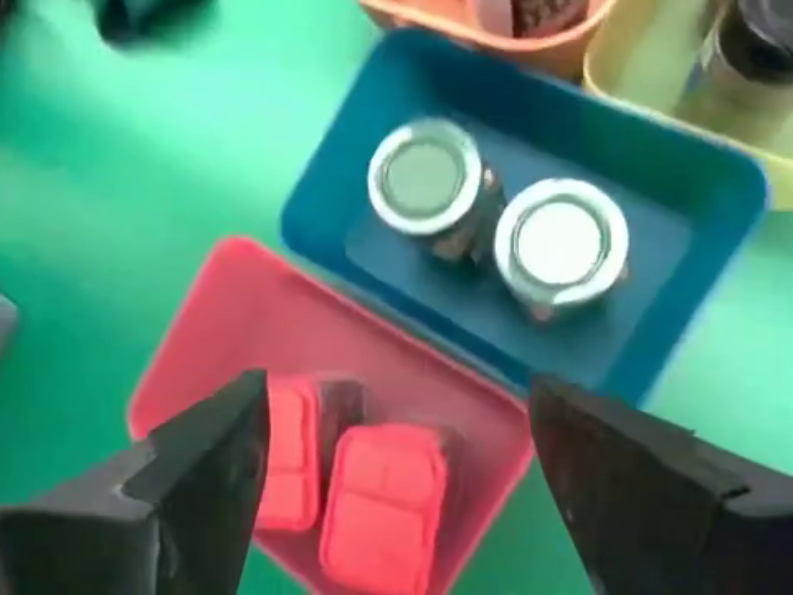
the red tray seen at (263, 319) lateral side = left
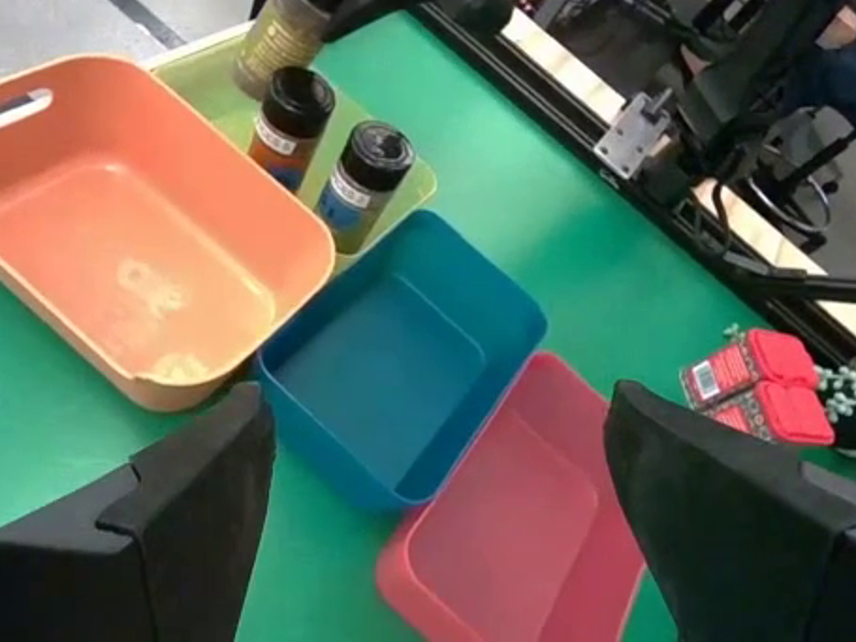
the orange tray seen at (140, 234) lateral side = left
